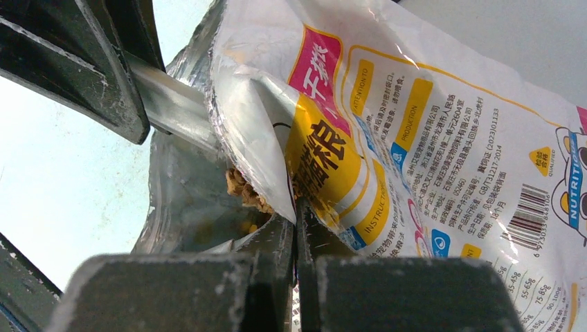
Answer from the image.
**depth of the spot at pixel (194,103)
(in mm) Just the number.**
166

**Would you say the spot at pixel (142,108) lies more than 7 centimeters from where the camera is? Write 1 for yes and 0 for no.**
1

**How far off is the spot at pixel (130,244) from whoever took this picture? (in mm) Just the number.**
342

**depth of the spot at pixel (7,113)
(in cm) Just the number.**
36.2

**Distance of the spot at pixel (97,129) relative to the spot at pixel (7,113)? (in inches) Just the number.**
4.9

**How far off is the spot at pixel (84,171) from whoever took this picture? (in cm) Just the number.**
35.0

